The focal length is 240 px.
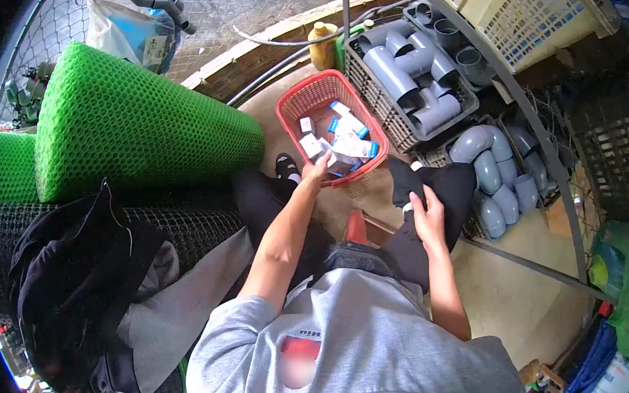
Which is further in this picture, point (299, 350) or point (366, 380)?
point (299, 350)

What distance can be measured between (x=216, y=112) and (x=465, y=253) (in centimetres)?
143.2

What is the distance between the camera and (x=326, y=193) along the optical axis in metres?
1.197

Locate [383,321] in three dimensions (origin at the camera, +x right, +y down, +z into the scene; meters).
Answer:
(0.093, 0.172, 0.280)

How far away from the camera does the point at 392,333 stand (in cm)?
24.5

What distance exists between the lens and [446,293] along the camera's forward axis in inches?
15.17

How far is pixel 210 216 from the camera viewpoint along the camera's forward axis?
0.606 metres

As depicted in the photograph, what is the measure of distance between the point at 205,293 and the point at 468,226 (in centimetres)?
102.1

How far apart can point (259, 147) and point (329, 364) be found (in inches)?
39.57

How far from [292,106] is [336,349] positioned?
97.0 centimetres

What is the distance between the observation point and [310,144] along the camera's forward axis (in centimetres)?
92.9

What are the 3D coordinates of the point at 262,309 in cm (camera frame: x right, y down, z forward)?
(-7.3, 15.1, 28.5)

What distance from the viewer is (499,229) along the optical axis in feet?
2.329

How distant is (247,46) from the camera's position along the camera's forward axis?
3.161 ft

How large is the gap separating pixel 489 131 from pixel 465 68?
0.263m

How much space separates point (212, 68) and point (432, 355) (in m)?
1.336

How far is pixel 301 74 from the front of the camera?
114.2 cm

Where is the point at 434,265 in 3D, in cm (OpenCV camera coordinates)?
(24.5, 14.0, 41.8)

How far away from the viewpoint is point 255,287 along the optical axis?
0.353 metres
